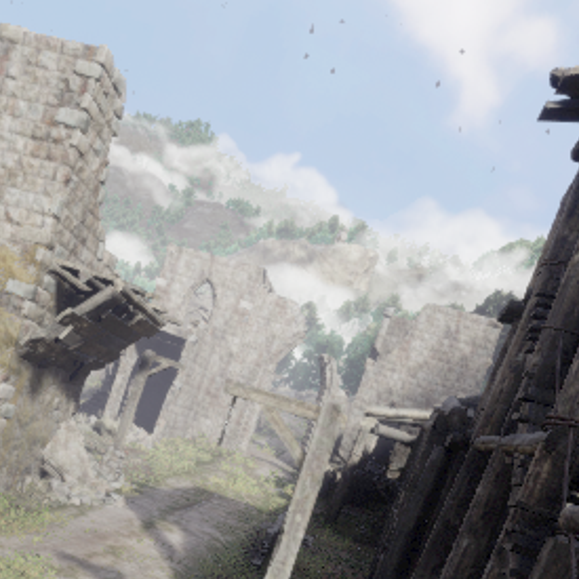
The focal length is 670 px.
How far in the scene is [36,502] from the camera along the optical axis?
16.2 metres

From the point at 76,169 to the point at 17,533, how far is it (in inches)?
349

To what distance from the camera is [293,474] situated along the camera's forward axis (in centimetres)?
3603

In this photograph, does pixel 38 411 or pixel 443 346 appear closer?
pixel 38 411

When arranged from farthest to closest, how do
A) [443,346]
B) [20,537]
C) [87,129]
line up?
[443,346] > [87,129] > [20,537]

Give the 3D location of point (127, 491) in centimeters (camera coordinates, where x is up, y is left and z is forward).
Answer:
(-666, 534, 2114)

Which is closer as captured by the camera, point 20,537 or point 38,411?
point 20,537

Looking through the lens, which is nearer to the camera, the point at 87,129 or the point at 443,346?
the point at 87,129

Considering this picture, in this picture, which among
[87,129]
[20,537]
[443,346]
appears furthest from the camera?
[443,346]

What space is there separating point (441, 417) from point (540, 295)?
5.58 m

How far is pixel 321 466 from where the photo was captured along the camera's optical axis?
27.1ft

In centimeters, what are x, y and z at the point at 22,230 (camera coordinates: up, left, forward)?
(143, 641, 1590)

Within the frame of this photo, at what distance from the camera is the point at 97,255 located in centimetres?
1936

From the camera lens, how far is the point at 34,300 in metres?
15.8

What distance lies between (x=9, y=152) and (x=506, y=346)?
12.1 m

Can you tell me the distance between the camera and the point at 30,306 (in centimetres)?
1571

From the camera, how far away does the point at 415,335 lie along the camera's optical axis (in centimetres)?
3926

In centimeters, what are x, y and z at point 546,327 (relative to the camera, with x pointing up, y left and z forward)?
(-65, -351, 1049)

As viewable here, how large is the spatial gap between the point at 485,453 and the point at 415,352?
27103mm

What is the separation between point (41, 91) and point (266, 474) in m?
22.4

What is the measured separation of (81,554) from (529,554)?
32.6ft

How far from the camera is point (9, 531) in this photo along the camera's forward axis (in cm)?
1293

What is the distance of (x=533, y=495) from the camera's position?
25.2 feet
